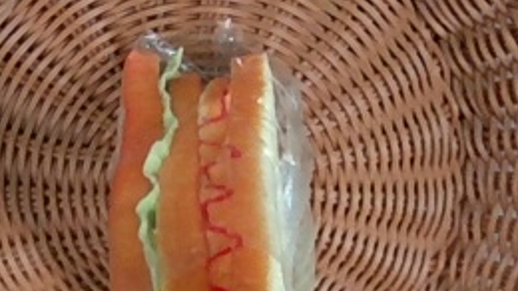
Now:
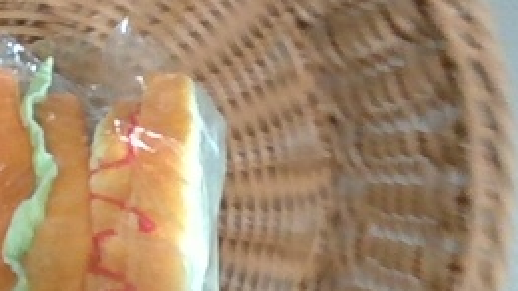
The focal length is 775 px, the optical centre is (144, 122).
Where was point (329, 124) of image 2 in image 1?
[459, 121]
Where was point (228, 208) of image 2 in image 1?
[376, 191]
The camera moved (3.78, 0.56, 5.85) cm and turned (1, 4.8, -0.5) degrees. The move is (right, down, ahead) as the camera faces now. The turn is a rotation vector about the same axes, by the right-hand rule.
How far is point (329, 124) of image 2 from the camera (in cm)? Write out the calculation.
In image 1: (459, 121)
Lens distortion: small
Without the rotation = (459, 121) rotated by (-1, -4.8, 0.5) degrees = (386, 137)
Shift in x = 386 − 329 = 57 px
Pixels from centre = 386 − 144 = 242 px
Depth = (focal length × move right − pixels from centre × move ahead) / shift = (775 × 3.78 − 242 × 5.85) / 57 = (2929.5 − 1415.7) / 57 = 1513.8 / 57 = 26.6 cm
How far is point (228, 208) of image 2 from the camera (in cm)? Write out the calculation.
In image 1: (376, 191)
Lens distortion: small
Without the rotation = (376, 191) rotated by (-1, -4.8, 0.5) degrees = (307, 205)
Shift in x = 307 − 228 = 79 px
Pixels from centre = 307 − 144 = 163 px
Depth = (focal length × move right − pixels from centre × move ahead) / shift = (775 × 3.78 − 163 × 5.85) / 79 = (2929.5 − 953.55) / 79 = 1975.95 / 79 = 25.0 cm
